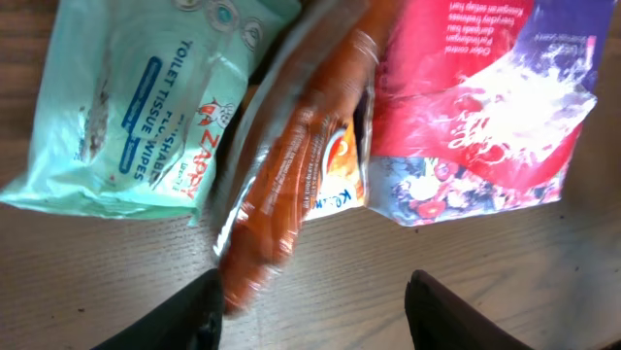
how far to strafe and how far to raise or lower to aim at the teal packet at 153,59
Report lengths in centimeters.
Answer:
5.9 cm left, 6.0 cm up
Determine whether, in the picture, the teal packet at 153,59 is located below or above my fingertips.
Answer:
above
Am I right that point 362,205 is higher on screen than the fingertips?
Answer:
yes
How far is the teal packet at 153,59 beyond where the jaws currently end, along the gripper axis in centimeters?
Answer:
5.4 cm
